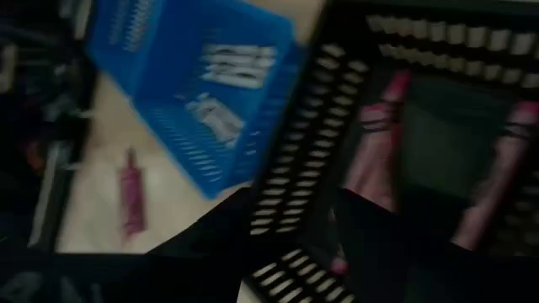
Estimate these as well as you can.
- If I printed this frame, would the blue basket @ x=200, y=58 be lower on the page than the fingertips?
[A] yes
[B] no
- B
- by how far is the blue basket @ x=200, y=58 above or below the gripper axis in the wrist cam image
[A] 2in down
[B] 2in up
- B
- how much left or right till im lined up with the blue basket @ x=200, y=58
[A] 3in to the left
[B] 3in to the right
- A
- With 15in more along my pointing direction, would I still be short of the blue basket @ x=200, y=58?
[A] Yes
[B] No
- B
